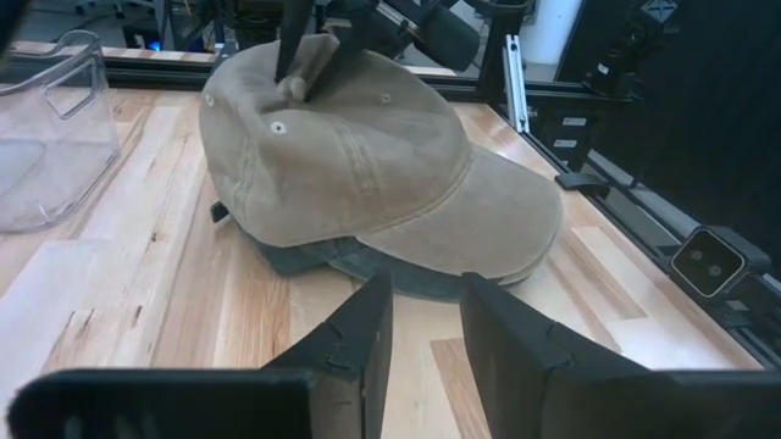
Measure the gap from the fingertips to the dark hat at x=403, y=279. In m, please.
0.174 m

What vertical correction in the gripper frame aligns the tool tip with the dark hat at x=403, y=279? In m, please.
0.079 m down

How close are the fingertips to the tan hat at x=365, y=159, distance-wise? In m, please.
0.138 m

